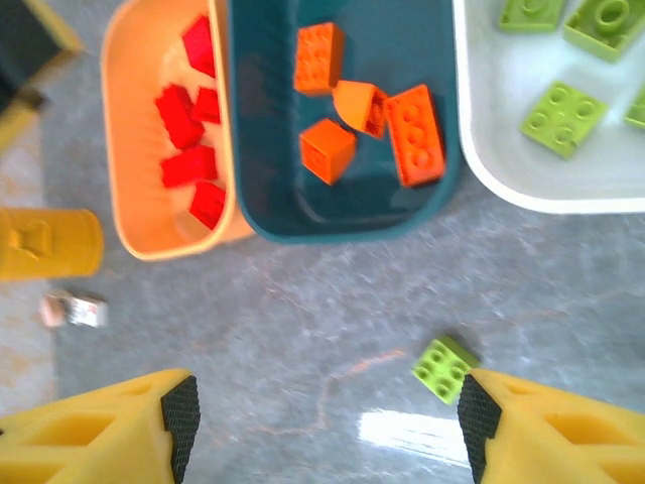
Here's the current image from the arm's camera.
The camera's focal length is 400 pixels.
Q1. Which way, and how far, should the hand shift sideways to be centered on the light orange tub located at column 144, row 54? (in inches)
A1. left: 7.5in

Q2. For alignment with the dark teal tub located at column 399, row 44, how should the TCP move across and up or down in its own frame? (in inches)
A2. right: 2.1in, up: 2.9in

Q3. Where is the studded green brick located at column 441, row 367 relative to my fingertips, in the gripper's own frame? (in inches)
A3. right: 3.0in, down: 4.6in, forward: 5.0in

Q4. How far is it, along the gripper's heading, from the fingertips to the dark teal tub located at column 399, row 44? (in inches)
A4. 10.0in

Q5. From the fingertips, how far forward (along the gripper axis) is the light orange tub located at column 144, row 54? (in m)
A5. 0.381m

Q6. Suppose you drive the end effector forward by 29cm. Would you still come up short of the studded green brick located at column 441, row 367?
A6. nope

